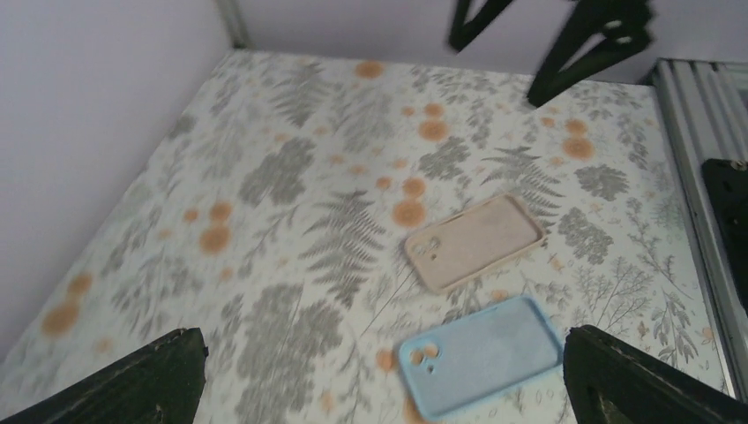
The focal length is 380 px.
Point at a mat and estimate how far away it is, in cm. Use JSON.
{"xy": [379, 389], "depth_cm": 36.1}
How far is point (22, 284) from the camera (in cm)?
41.3
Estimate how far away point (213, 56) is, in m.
0.663
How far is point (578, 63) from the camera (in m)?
0.250
